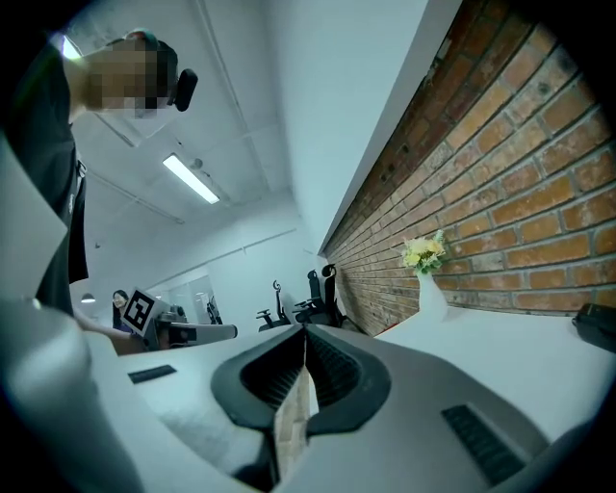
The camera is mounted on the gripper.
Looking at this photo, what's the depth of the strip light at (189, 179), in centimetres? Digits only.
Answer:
158.0
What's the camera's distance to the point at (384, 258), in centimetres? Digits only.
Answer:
83.5
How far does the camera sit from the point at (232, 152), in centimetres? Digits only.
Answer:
181.6
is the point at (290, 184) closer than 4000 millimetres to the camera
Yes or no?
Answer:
Yes
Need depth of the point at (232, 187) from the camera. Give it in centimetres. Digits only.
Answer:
254.6
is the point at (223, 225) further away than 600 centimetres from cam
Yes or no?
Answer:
No
